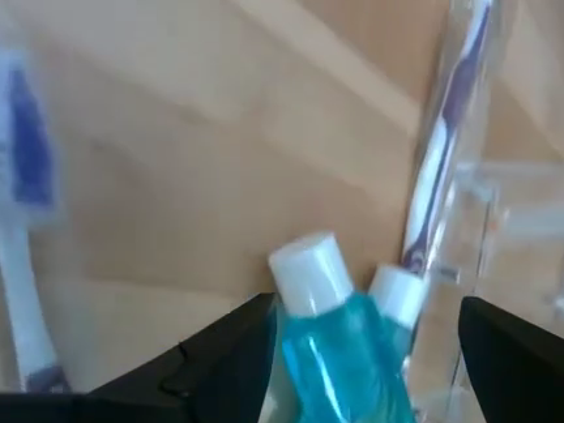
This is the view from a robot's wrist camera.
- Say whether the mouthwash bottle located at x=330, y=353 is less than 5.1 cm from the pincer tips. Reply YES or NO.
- YES
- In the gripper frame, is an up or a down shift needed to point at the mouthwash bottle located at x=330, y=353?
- down
